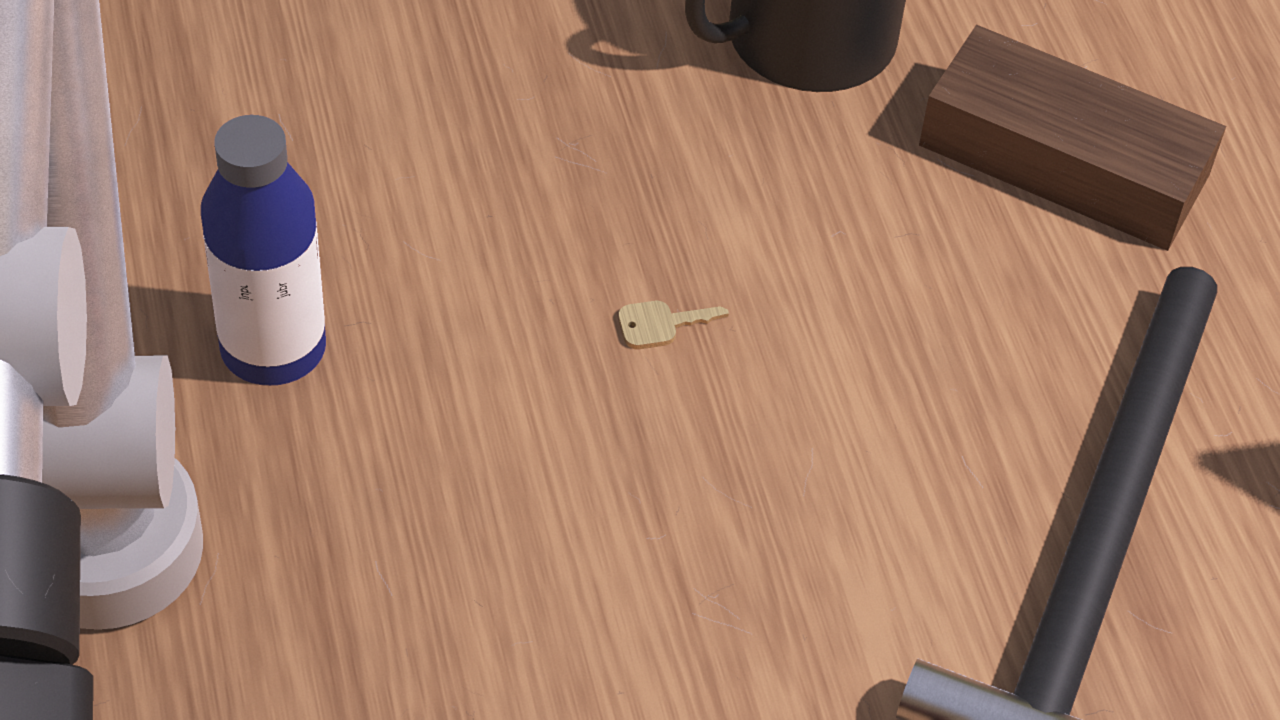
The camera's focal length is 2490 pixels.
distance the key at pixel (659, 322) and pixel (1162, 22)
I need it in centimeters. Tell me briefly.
Taking depth into account, the key at pixel (659, 322) and pixel (1162, 22) are 34.6 cm apart.

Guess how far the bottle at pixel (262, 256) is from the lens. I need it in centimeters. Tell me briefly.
From where the picture was taken, the bottle at pixel (262, 256) is about 107.8 cm away.

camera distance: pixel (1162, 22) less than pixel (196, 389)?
no

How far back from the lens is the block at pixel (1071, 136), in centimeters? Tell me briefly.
From where the picture was taken, the block at pixel (1071, 136) is about 122.2 cm away.

